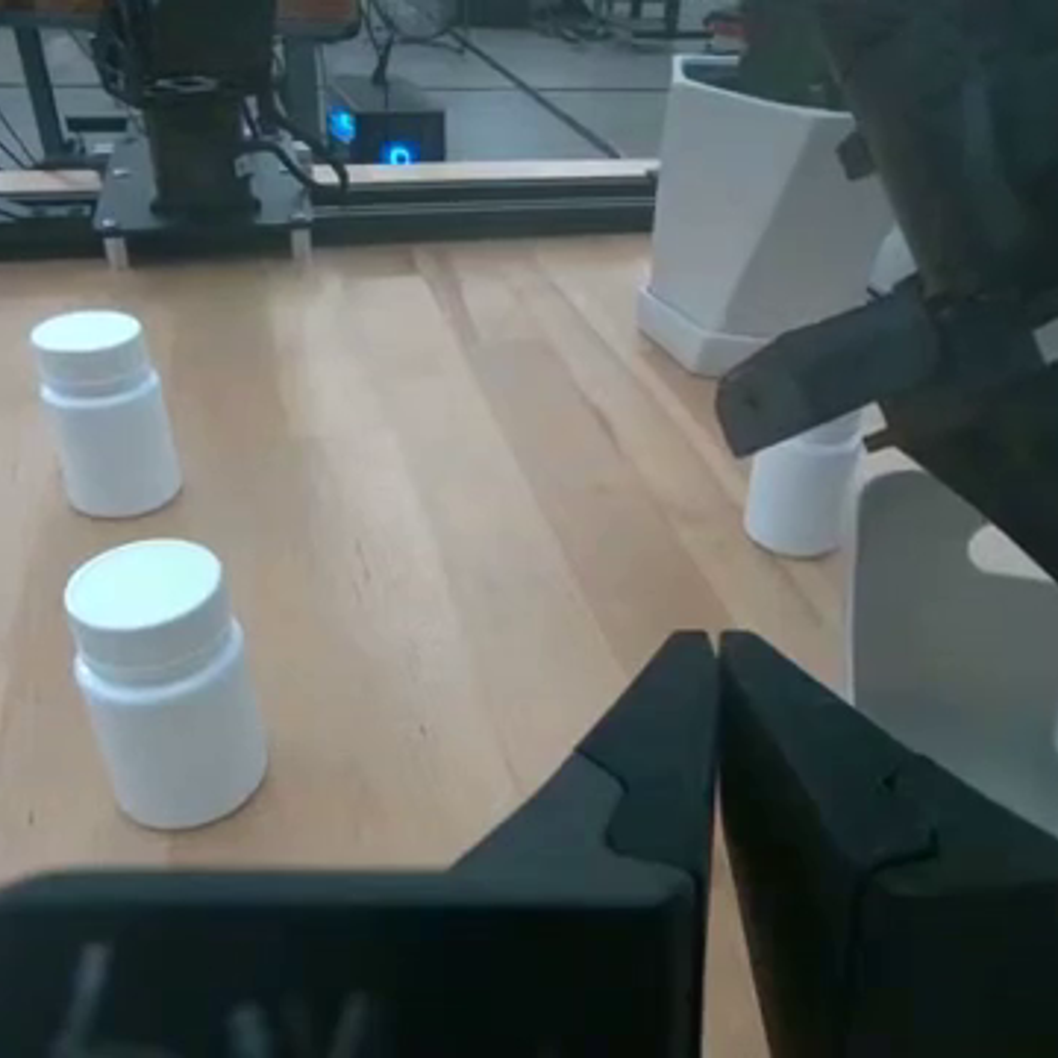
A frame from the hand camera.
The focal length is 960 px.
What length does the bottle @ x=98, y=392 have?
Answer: ~77 millimeters
